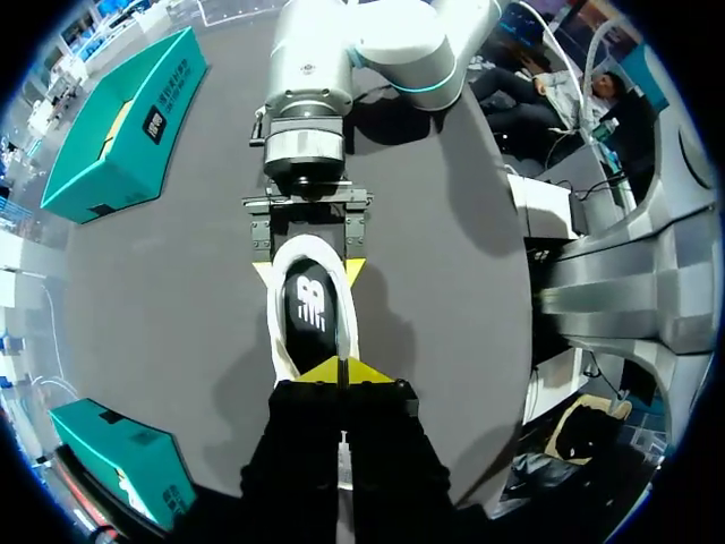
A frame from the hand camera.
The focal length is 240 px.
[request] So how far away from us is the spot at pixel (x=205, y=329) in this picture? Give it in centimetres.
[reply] 27.3 centimetres.
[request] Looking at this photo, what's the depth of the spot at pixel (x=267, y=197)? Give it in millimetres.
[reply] 227 millimetres.
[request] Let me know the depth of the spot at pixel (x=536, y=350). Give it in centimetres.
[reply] 56.9 centimetres.
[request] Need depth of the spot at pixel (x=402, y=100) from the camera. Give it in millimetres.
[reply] 352 millimetres.
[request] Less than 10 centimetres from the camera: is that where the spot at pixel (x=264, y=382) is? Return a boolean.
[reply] False
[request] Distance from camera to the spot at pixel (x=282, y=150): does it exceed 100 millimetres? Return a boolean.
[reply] True
